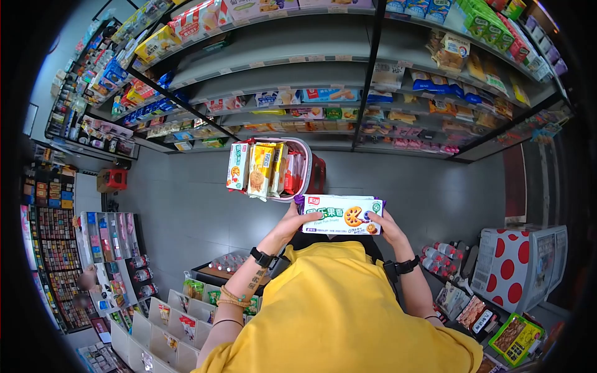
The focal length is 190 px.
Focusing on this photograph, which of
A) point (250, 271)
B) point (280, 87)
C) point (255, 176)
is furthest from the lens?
point (255, 176)

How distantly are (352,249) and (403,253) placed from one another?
0.509ft

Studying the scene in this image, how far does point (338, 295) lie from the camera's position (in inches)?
11.63

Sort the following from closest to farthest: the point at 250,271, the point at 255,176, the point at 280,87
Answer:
the point at 250,271, the point at 280,87, the point at 255,176

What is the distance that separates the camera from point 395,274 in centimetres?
47.9

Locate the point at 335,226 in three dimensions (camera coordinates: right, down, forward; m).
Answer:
(0.069, 0.117, 0.506)

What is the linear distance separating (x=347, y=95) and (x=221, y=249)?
172.2 centimetres

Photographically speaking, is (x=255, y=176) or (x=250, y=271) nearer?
(x=250, y=271)

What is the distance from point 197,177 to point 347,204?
1.875 meters

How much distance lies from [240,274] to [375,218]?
391mm

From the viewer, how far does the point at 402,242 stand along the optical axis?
0.476 m

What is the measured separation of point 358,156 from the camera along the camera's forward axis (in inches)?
64.07

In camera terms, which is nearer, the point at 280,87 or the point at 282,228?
the point at 282,228

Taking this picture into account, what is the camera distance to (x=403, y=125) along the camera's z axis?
3.473ft

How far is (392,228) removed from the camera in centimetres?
48.2

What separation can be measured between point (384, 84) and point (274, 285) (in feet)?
2.669

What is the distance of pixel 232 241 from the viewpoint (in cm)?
168.1

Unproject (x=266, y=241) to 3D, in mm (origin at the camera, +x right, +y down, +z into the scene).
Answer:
(-111, 152, 468)

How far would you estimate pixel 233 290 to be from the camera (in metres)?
0.412

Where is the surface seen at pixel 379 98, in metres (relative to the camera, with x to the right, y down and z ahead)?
(0.335, -0.408, 0.816)

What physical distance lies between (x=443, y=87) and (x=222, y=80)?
1034 millimetres

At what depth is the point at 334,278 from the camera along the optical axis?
363 millimetres
